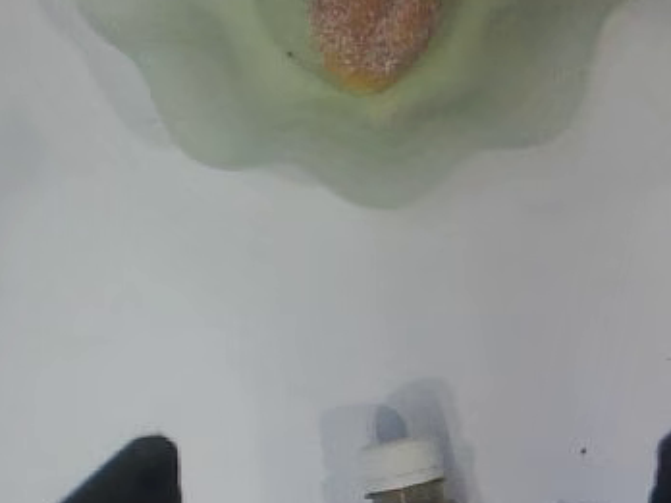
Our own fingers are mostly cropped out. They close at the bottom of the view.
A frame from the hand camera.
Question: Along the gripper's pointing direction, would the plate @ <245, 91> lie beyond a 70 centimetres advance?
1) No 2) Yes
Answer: 1)

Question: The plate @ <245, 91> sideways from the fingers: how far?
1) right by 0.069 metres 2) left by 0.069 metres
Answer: 2)

